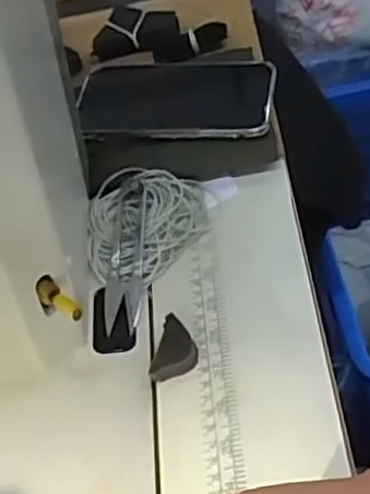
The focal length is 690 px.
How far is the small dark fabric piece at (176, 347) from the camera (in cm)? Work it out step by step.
Edge pixels: (174, 314), (152, 381)
Physical span across the line of sight ~ 4.5 cm
Apparent span = sqrt((174 - 152)**2 + (381 - 314)**2) = 71 px
Depth = focal length * physical span / apparent span = 690 * 4.5 / 71 = 43.7 cm
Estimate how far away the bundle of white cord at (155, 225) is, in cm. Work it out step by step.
Edge pixels: (87, 222), (209, 222)
Physical span across the line of sight ~ 8.9 cm
Apparent span = 209 - 87 = 122 px
Depth = focal length * physical span / apparent span = 690 * 8.9 / 122 = 50.3 cm
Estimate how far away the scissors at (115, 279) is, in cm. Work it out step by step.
Edge pixels: (138, 176), (129, 334)
Physical span across the line of sight ~ 11.2 cm
Apparent span = sqrt((138 - 129)**2 + (334 - 176)**2) = 158 px
Depth = focal length * physical span / apparent span = 690 * 11.2 / 158 = 48.9 cm
